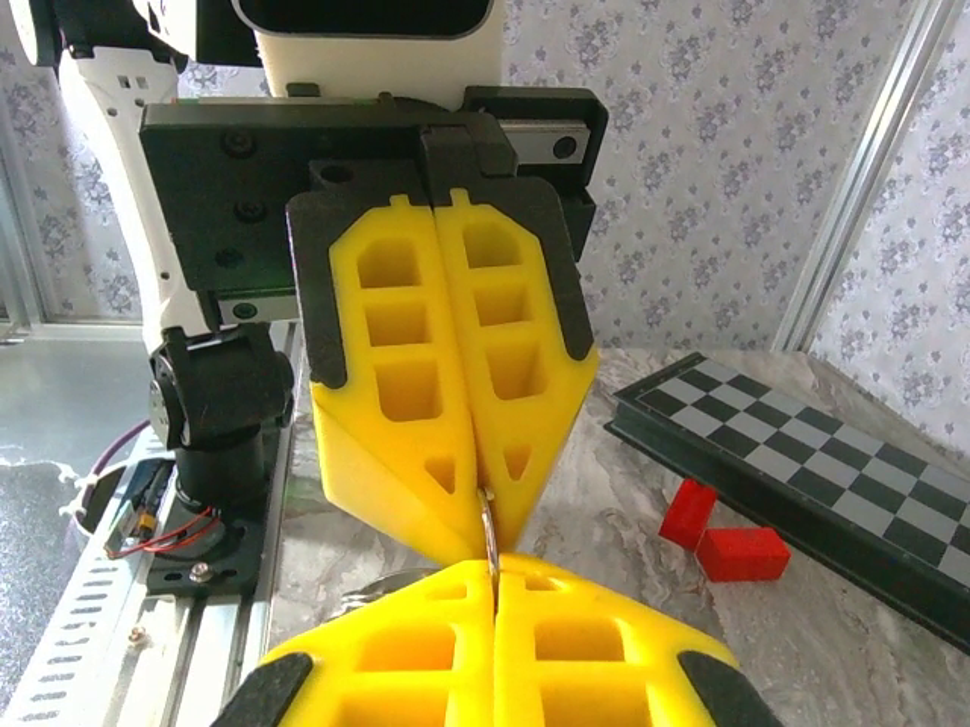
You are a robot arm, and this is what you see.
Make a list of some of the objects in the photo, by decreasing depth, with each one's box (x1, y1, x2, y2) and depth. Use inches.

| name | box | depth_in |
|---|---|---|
| silver metal object | [773, 0, 964, 351] | 32.4 |
| red block | [659, 479, 717, 551] | 19.3 |
| black and gray chessboard | [608, 354, 970, 653] | 19.1 |
| red block | [696, 527, 790, 582] | 17.7 |
| silver metal object | [3, 429, 291, 727] | 13.8 |
| silver metal object | [500, 120, 591, 165] | 5.6 |

